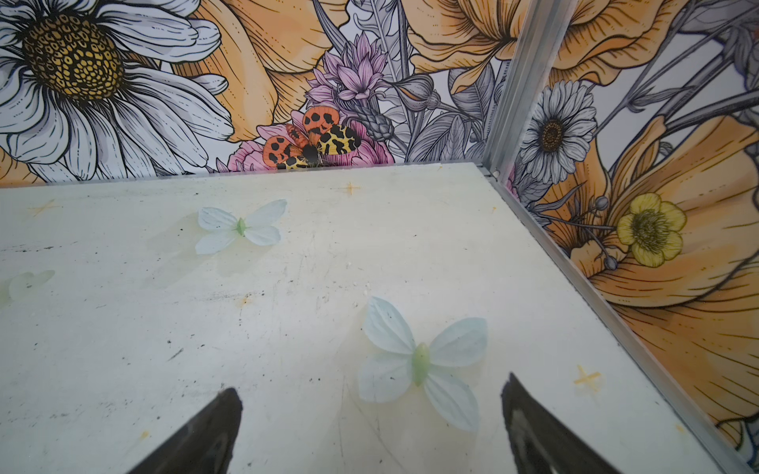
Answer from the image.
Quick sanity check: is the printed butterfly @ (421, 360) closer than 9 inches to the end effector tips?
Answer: Yes.
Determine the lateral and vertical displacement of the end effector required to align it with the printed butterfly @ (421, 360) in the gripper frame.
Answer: Right by 1.6 inches, then down by 3.1 inches.
